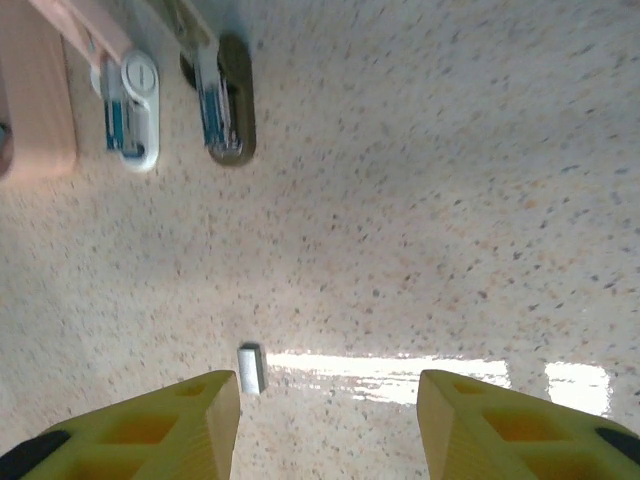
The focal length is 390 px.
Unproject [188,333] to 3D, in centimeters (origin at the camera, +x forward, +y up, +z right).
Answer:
(24.9, -5.7, -8.5)

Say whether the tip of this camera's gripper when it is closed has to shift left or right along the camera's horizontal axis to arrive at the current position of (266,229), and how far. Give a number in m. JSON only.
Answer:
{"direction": "left", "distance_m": 0.032}

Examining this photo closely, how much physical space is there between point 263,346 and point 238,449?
74 mm

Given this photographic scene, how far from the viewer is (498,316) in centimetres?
17.7

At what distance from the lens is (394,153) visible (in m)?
0.19

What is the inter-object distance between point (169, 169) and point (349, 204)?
118 millimetres

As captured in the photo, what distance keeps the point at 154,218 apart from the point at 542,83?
223 millimetres

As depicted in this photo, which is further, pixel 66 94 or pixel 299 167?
pixel 66 94

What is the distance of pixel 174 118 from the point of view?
23.5 cm

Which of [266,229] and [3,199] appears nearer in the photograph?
[266,229]

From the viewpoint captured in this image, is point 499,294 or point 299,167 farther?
point 299,167

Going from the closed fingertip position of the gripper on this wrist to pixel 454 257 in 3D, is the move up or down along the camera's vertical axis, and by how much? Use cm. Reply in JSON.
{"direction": "up", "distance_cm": 2.8}

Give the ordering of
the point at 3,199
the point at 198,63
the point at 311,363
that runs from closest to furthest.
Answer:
the point at 198,63 < the point at 311,363 < the point at 3,199

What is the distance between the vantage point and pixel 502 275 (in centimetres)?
17.5

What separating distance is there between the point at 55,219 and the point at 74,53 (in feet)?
0.39

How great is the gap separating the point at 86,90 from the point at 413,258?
241 mm

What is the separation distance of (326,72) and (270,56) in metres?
0.03

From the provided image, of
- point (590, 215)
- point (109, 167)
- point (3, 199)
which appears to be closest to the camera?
point (590, 215)

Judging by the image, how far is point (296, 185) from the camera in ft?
0.69

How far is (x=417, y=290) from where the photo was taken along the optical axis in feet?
0.62

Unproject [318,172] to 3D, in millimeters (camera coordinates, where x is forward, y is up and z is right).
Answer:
(203, 37, -2)

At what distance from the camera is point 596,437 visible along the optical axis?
0.197ft

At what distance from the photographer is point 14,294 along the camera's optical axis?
1.039 ft

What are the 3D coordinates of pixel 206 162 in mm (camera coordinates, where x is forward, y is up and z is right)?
(229, 48, -67)

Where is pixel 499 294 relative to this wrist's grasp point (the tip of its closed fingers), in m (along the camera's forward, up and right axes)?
(0.083, 0.012, 0.079)

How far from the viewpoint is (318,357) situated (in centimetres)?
21.5

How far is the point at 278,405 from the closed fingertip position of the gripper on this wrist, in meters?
0.15
